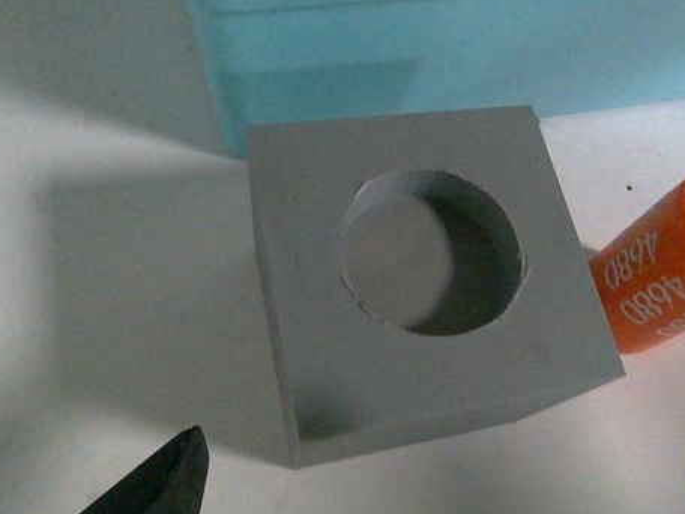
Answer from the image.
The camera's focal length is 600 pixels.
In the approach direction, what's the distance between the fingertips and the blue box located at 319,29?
12.5 cm.
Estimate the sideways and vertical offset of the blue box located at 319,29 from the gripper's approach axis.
Left: 2.9 cm, then up: 5.2 cm.
